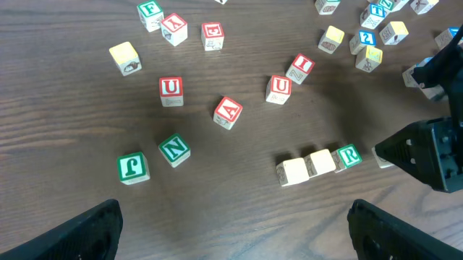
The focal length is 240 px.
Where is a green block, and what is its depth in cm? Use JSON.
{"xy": [174, 147], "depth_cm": 28.9}
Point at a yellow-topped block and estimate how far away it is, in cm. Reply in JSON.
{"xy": [123, 51], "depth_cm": 32.4}
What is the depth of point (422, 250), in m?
0.062
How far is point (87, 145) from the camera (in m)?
0.301
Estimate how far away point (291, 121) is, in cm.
36.3
